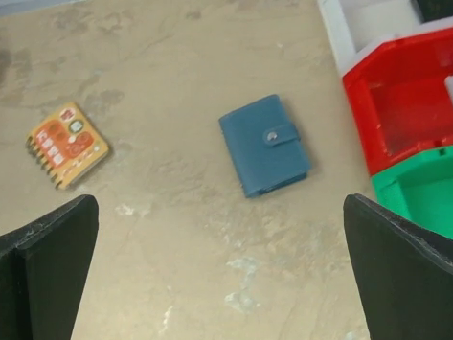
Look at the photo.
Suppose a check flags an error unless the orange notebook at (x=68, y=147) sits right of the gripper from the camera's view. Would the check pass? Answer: No
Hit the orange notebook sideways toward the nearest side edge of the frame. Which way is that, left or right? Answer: Left
